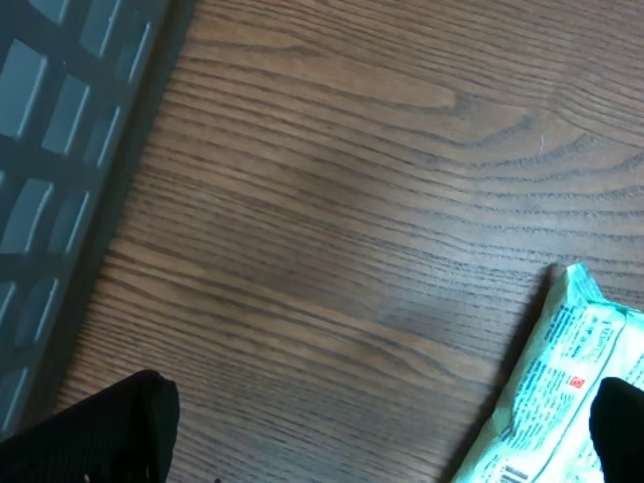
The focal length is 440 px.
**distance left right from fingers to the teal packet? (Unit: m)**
0.092 m to the right

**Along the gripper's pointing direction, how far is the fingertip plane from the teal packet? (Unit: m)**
0.074 m

